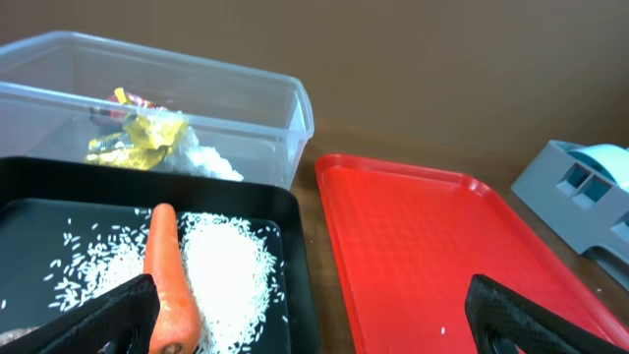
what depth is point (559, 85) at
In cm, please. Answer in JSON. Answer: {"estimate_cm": 63.1}
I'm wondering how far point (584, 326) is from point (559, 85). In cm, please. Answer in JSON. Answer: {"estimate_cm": 50.0}
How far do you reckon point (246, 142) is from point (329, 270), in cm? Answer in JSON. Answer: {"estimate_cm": 15.1}
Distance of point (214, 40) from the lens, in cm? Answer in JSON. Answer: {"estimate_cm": 52.8}
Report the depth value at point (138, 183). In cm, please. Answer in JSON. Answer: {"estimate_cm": 30.3}
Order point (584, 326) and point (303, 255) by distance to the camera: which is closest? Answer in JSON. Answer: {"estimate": "point (303, 255)"}
